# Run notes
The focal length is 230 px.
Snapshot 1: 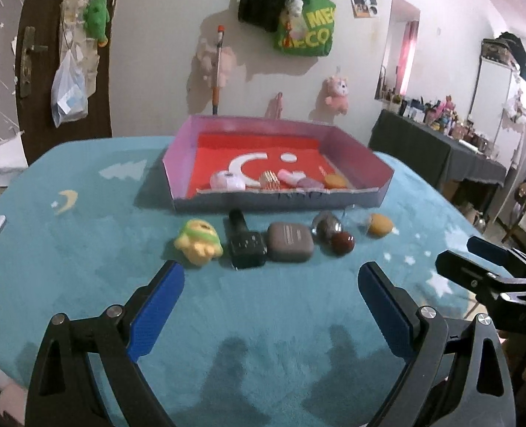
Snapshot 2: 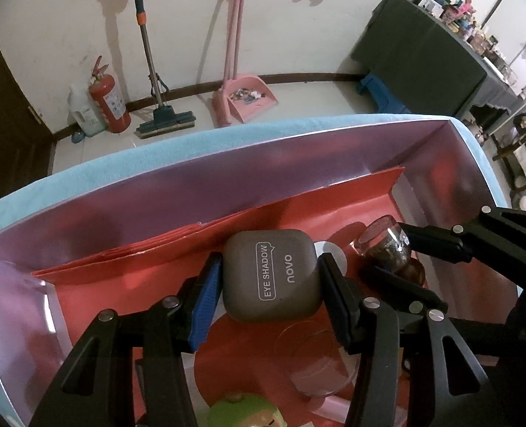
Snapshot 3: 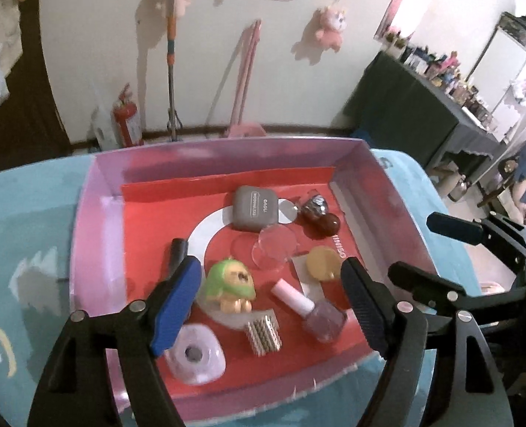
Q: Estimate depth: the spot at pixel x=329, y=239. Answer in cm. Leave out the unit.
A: 25.6
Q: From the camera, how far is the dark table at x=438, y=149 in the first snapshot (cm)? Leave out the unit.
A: 92.5
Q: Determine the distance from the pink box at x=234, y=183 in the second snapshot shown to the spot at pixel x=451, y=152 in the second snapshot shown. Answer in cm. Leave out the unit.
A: 15.4
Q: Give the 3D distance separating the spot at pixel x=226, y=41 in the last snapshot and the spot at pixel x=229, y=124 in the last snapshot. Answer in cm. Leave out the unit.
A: 48.7
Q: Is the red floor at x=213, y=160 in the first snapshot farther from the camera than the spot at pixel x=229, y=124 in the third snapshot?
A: no
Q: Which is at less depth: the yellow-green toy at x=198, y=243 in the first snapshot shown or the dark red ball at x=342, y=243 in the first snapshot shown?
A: yellow-green toy
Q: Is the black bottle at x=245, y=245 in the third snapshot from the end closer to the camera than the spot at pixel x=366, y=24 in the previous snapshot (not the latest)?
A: yes
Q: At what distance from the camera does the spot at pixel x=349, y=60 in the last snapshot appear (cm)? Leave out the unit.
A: 104.4
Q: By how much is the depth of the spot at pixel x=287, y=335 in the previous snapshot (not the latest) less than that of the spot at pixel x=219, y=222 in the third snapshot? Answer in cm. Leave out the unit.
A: 11.6
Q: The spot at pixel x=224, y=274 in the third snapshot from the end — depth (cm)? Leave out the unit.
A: 21.0
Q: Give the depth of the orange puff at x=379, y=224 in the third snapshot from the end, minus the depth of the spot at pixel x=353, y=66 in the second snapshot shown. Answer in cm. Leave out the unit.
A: -89.3
